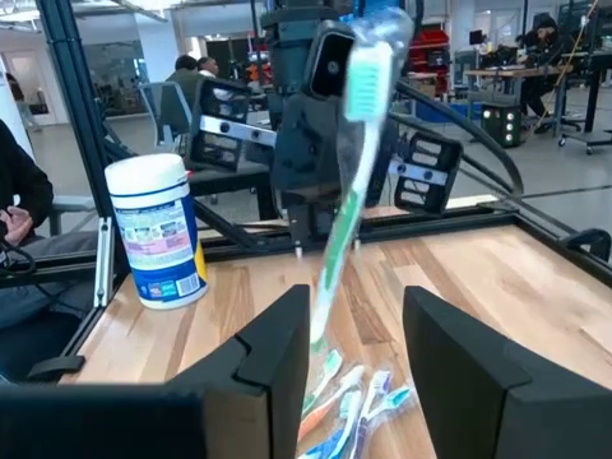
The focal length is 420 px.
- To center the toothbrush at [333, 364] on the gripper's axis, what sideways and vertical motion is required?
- In the end effector's frame, pointing the fingers straight at the toothbrush at [333, 364] calls for a shift of 7 millimeters to the right and 254 millimeters down.
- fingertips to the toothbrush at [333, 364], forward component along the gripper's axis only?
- The approach-axis offset between the TCP and the toothbrush at [333, 364] is 295 millimeters.
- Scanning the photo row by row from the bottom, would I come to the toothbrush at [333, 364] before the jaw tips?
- Yes.
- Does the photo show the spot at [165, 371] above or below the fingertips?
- The spot at [165, 371] appears below the fingertips in the photo.
